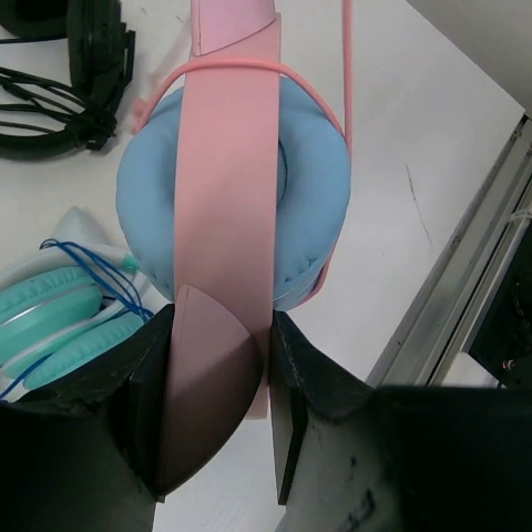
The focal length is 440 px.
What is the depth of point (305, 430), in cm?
6.0
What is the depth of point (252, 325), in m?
0.123
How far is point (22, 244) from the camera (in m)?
0.348
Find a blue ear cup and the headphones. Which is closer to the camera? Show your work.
Blue ear cup: pixel (108, 335), depth: about 27.8 cm
Headphones: pixel (101, 43), depth: about 34.5 cm
Compare the depths: 27.8 < 34.5
Closer: blue ear cup
